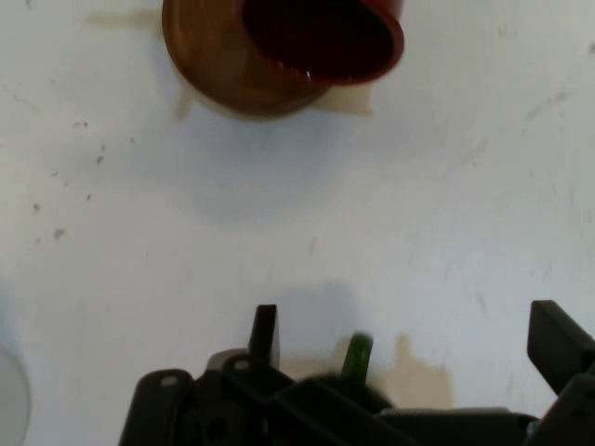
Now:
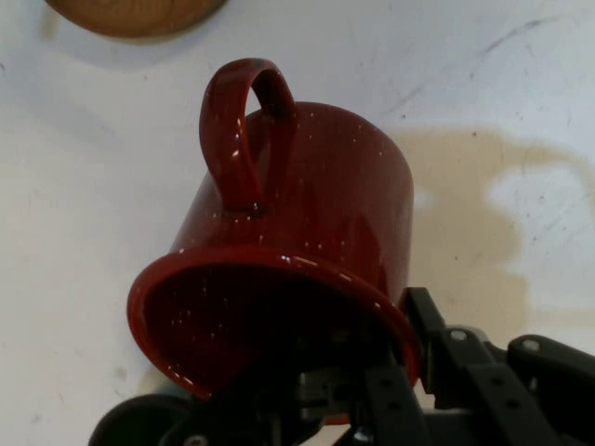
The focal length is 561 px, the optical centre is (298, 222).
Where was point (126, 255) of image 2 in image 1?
[247, 281]
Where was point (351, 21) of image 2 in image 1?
[431, 91]
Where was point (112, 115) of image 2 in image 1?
[236, 166]
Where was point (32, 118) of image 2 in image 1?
[164, 172]
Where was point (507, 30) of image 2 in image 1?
[546, 93]
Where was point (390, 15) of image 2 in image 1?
[459, 86]
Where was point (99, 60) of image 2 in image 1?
[227, 125]
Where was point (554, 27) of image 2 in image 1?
[579, 90]
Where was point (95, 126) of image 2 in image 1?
[221, 176]
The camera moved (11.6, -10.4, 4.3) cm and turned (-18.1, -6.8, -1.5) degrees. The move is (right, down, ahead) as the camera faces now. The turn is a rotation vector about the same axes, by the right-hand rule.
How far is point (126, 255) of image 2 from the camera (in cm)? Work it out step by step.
Match in image 1: (247, 281)
Lens distortion: small
With the camera's turn undone = (247, 281) rotated by (18.1, 6.8, 1.5) degrees = (315, 101)
Shift in x = 315 - 126 = 189 px
Pixels from centre = 315 - 298 = 17 px
Depth = (focal length * move right - pixels from centre * move ahead) / shift = (561 * 11.6 - 17 * 4.3) / 189 = (6507.6 - 73.1) / 189 = 6434.5 / 189 = 34.0 cm
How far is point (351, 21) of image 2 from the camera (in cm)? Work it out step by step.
Match in image 1: (431, 91)
Lens distortion: small
With the camera's turn undone = (431, 91) rotated by (18.1, 6.8, 1.5) degrees = (536, -123)
Shift in x = 536 - 351 = 185 px
Pixels from centre = 536 - 298 = 238 px
Depth = (focal length * move right - pixels from centre * move ahead) / shift = (561 * 11.6 - 238 * 4.3) / 185 = (6507.6 - 1023.4) / 185 = 5484.2 / 185 = 29.6 cm
